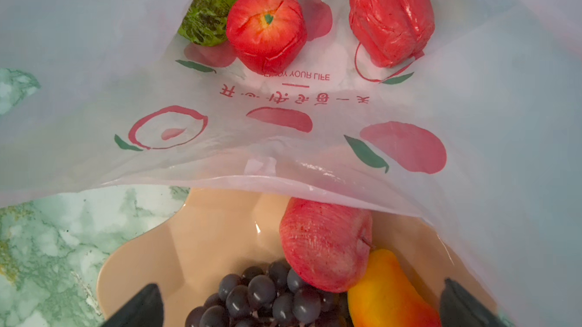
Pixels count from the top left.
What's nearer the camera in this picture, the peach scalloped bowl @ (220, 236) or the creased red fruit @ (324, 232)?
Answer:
The creased red fruit
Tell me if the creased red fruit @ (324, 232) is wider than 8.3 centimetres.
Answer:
No
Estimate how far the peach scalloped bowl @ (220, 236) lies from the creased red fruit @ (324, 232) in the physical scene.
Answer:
3.9 inches
